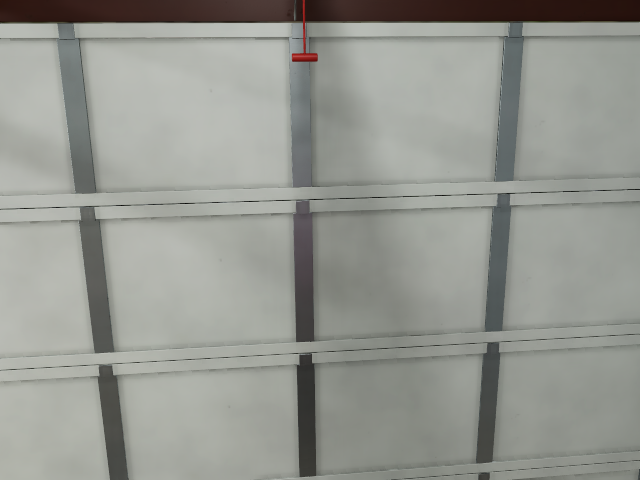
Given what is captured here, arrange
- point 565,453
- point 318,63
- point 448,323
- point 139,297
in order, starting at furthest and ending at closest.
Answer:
1. point 565,453
2. point 448,323
3. point 139,297
4. point 318,63

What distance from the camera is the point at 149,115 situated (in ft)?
6.54

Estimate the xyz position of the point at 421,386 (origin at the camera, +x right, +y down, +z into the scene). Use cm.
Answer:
(41.2, 59.5, 236.9)

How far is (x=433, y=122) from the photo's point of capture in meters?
2.10

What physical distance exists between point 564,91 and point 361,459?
1650 millimetres

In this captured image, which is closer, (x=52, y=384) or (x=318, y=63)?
(x=318, y=63)

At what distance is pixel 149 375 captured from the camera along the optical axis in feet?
7.33

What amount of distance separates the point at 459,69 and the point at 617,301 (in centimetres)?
115.1

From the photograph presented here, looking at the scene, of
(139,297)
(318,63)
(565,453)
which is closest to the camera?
(318,63)

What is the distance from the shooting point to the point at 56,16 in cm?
193.0

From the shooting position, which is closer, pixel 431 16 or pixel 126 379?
pixel 431 16

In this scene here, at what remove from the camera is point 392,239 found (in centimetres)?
219.6

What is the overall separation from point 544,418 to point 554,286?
0.59 meters

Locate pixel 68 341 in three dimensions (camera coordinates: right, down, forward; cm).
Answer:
(-93.5, 37.7, 216.7)

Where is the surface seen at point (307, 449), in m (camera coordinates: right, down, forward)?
(-0.051, 0.854, 2.377)

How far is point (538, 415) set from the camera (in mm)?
2463

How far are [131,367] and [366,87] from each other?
4.437 feet

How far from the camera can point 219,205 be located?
208.4 cm

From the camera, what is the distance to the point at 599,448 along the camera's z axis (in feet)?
8.33

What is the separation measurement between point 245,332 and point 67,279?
0.67 metres

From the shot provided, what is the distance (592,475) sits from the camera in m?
2.57

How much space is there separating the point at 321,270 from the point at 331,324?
0.736 ft
